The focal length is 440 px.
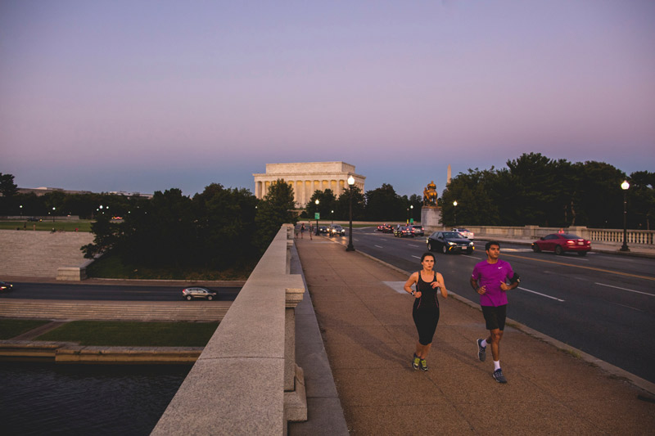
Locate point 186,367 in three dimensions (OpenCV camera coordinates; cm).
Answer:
(-911, 966, 2833)

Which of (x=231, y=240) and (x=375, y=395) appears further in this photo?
(x=231, y=240)

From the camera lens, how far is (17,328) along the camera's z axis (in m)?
35.5

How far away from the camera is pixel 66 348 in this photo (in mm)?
30125

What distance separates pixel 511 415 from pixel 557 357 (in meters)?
2.96

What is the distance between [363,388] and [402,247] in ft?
110

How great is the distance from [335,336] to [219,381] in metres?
5.80

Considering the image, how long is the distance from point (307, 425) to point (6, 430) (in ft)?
83.3

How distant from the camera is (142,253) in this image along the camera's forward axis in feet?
244

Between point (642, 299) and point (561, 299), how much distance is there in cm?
247

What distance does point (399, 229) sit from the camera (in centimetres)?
6272

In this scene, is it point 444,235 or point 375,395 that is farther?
point 444,235

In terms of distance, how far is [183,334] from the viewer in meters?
35.5

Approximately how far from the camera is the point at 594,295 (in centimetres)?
1462

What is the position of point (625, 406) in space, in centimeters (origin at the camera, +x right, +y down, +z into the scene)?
(365, 231, 538)

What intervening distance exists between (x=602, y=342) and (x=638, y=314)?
3704 mm

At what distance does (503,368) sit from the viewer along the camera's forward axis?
22.2 feet

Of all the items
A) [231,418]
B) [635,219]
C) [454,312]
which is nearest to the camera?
[231,418]

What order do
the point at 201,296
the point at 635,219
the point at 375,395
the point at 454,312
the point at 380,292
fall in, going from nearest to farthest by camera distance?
the point at 375,395, the point at 454,312, the point at 380,292, the point at 201,296, the point at 635,219

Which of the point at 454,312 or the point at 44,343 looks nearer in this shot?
the point at 454,312

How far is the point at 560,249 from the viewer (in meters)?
31.2

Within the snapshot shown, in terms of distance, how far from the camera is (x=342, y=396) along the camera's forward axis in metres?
5.51

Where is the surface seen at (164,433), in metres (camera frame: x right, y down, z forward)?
(-0.81, 1.07, 2.18)
